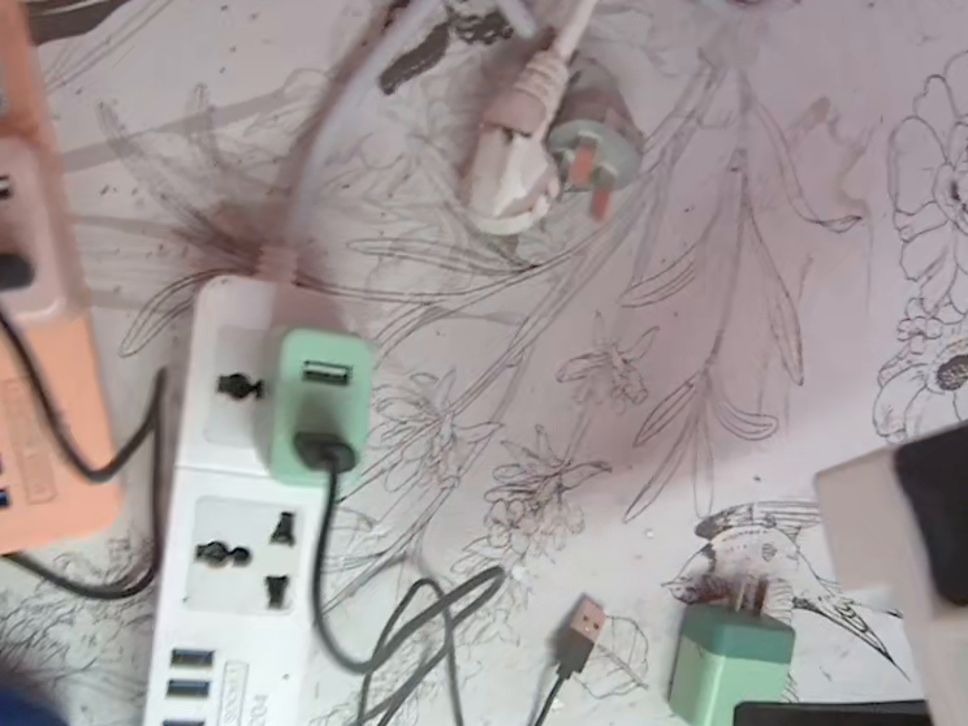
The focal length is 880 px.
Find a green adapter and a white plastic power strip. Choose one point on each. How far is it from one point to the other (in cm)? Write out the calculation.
Green adapter: at (731, 648), depth ≈ 35.6 cm
White plastic power strip: at (229, 665), depth ≈ 28.2 cm
Gap across the image ≈ 18.2 cm
Depth gap = 35.6 - 28.2 = 7.4 cm
Total distance = √(gap across the image² + depth gap²) = √(18.2² + 7.4²) = 19.6 cm
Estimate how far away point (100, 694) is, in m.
0.299
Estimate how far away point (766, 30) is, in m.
0.353
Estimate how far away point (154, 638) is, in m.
0.274
